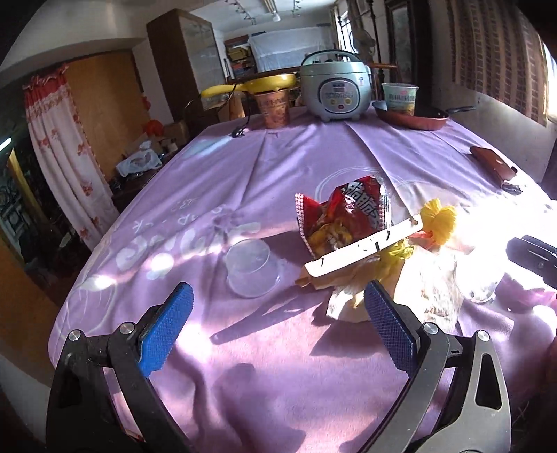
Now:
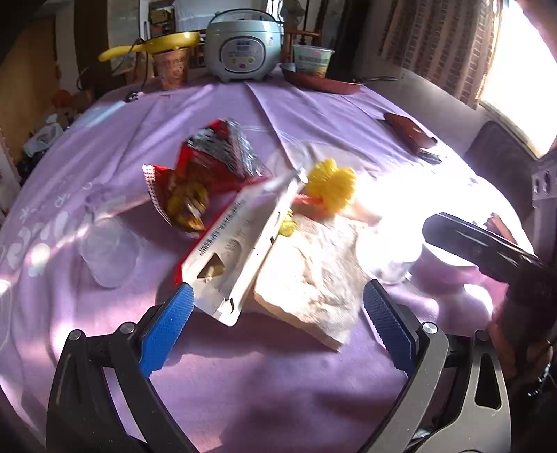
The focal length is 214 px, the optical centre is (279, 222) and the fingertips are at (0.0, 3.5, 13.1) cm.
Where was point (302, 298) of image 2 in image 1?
[420, 308]
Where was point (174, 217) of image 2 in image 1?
[314, 247]
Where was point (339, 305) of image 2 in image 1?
[443, 315]
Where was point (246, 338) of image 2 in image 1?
[374, 341]
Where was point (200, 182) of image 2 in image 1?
[345, 226]
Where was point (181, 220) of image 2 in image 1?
[321, 251]
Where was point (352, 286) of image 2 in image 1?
[452, 302]
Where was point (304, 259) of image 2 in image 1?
[422, 278]
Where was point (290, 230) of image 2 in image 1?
[409, 254]
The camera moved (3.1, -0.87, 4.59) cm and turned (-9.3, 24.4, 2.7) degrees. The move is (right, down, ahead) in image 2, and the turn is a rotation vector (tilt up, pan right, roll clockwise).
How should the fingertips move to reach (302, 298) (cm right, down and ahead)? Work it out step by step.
Same point in image 1: (420, 308)
Lens distortion: too large to triangulate
Depth by eye ≈ 11.7 cm
Right of the camera ≈ 1.3 cm
Down from the camera ≈ 4.4 cm
Offset = (right, down, depth) − fingertips = (1.3, 4.4, 11.7) − (0.0, 3.5, 13.1) = (1.3, 0.9, -1.4) cm
Between the fingers? yes
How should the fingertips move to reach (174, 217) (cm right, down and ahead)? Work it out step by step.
Same point in image 1: (314, 247)
Lens distortion: too large to triangulate
Depth by eye ≈ 15.3 cm
Right of the camera ≈ -8.2 cm
Down from the camera ≈ -0.4 cm
Offset = (right, down, depth) − fingertips = (-8.2, -0.4, 15.3) − (0.0, 3.5, 13.1) = (-8.2, -3.9, 2.2) cm
Between the fingers? no
